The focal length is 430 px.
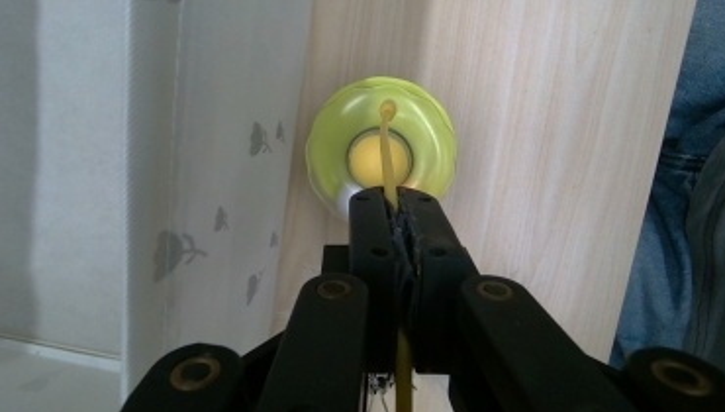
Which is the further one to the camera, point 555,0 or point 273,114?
point 555,0

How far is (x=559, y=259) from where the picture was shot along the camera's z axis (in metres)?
0.32

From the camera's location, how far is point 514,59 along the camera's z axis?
0.30m

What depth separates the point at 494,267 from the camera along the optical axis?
0.32 meters

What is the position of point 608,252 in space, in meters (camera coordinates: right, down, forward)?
(0.179, 0.033, 0.312)

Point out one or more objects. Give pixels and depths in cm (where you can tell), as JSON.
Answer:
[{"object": "box", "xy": [222, 114], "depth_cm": 18.0}, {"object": "thin yellow cord", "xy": [388, 154]}]

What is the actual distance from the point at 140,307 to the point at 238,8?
125mm

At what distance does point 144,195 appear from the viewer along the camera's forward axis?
136 mm

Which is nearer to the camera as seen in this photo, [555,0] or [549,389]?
[549,389]

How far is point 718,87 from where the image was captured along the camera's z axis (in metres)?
0.34

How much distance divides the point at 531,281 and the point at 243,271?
0.21m

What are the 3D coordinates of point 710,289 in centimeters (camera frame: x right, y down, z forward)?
(26.7, 6.4, 33.1)

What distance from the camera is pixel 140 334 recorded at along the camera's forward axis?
0.471ft

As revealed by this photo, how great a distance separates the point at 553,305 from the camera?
32.2 cm

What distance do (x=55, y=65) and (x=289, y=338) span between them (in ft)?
1.21

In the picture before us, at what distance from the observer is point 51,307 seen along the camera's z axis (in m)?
0.35

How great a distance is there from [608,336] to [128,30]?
0.35 metres

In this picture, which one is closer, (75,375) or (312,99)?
(312,99)
